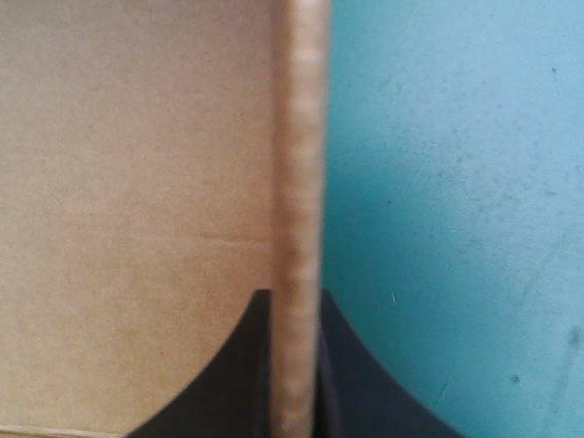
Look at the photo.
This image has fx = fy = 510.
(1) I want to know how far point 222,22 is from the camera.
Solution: Approx. 0.164 m
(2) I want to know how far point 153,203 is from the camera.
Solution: Approx. 0.181 m
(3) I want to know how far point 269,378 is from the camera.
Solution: Approx. 0.084 m
